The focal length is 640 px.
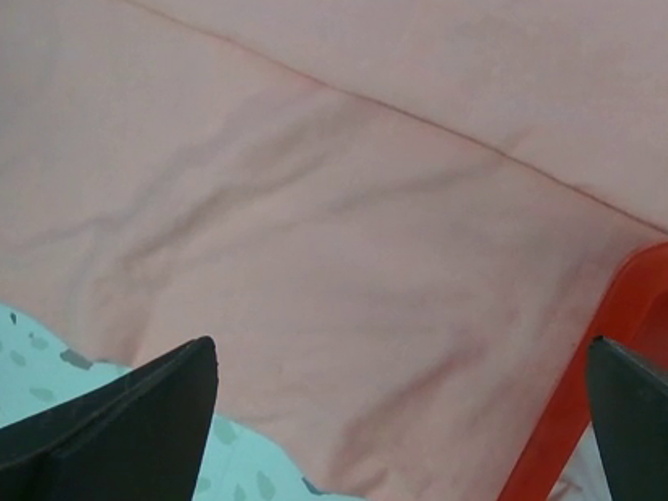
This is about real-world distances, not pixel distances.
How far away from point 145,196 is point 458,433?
19.0cm

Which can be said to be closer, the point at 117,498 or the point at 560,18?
the point at 117,498

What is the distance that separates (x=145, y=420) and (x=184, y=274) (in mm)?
219

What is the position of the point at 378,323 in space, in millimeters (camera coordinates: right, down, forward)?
(21, 34, 291)

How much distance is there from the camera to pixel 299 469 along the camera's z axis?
0.316 m

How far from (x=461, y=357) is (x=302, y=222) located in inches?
3.74

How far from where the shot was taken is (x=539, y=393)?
267 mm

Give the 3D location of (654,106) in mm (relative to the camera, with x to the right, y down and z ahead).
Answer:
(125, -57, 240)

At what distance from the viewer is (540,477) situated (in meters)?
0.196

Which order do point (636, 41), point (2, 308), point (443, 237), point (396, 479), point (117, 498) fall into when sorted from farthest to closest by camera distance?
point (2, 308), point (396, 479), point (443, 237), point (636, 41), point (117, 498)

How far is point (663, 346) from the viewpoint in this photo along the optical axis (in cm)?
24.4

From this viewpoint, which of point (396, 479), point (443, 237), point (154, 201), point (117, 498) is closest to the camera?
point (117, 498)

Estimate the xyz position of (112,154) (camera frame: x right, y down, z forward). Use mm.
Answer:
(-109, -47, 331)

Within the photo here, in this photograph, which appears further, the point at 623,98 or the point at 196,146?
the point at 196,146

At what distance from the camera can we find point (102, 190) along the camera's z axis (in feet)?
1.102

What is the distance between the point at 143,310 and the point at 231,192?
0.081 meters

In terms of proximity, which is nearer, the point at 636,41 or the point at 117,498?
the point at 117,498

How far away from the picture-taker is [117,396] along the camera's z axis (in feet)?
0.356

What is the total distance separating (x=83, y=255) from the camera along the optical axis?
13.62 inches

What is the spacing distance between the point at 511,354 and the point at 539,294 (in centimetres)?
2.9

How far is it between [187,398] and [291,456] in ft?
0.651

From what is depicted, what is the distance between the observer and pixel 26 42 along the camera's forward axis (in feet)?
1.123

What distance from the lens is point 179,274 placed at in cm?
32.6
